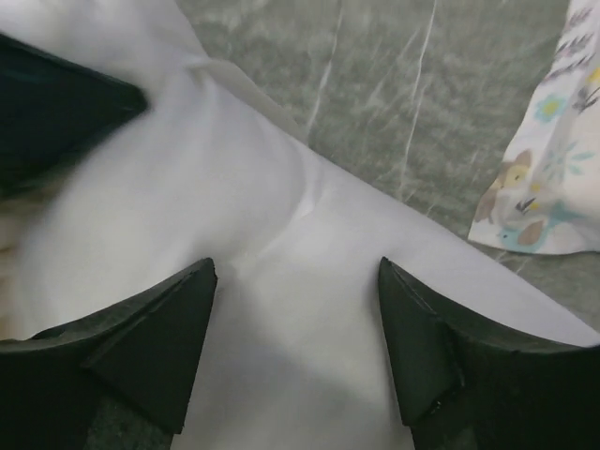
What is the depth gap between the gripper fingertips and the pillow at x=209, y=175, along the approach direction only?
Moving straight along its axis, the tool tip reaches the level of the pillow at x=209, y=175 after 4.2 cm.
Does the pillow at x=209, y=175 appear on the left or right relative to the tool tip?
For alignment with the pillow at x=209, y=175, the direction of travel is left.
